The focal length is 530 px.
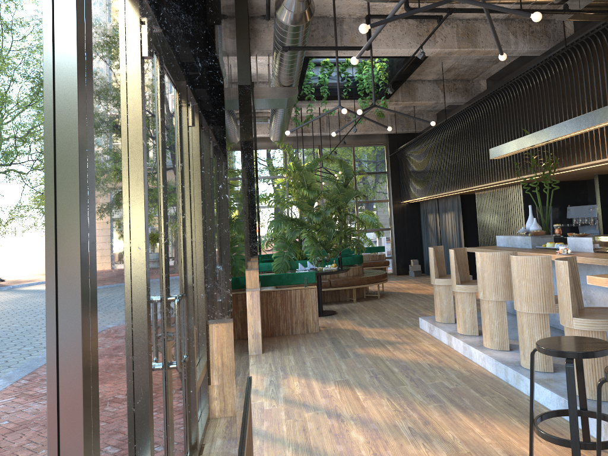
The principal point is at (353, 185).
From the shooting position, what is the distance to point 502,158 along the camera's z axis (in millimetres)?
8675

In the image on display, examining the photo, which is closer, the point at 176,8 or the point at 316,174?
the point at 176,8

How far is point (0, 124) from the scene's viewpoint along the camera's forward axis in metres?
1.11

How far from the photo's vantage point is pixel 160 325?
147 cm

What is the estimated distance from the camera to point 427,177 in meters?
12.6

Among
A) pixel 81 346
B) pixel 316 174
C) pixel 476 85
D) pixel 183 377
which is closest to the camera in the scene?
pixel 81 346

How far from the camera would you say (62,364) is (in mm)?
1361

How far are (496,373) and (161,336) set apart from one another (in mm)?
4095

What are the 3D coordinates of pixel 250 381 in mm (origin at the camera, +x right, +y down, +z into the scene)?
(-470, 892, 2402)

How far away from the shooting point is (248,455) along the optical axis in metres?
2.00

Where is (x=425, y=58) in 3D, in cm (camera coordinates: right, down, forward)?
(113, -203, 839)

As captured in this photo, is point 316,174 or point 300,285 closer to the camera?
point 300,285

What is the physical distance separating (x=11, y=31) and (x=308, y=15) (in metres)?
4.33

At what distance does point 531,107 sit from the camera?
7628 mm

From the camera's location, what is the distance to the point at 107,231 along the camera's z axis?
57.8 inches

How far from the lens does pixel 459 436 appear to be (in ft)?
11.7

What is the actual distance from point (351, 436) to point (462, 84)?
8889 mm

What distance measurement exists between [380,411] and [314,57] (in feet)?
17.9

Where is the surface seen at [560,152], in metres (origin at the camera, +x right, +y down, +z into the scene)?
(2.73, -0.44, 6.98)

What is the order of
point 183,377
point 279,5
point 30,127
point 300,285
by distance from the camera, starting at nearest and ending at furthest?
1. point 30,127
2. point 183,377
3. point 279,5
4. point 300,285

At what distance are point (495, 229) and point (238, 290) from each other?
29.1 feet

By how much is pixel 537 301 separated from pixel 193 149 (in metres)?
3.69
